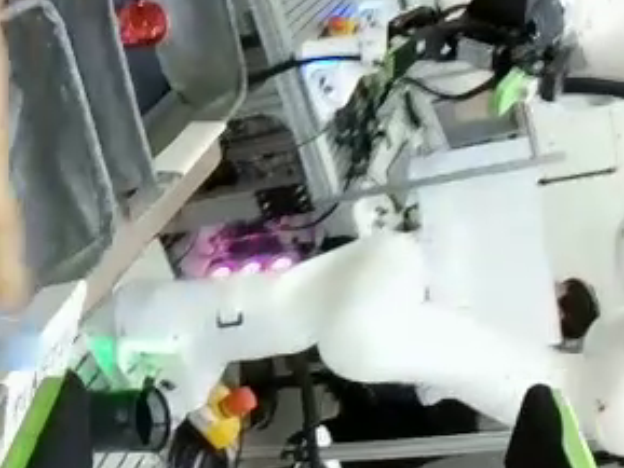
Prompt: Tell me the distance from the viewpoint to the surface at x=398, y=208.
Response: 224.6 centimeters

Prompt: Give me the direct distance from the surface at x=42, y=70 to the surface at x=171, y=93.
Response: 36.3 centimeters

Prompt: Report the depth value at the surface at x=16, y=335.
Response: 54.3 centimeters

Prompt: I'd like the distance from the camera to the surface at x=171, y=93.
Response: 94.5 centimeters

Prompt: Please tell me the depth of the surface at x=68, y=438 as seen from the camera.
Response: 12.7 centimeters

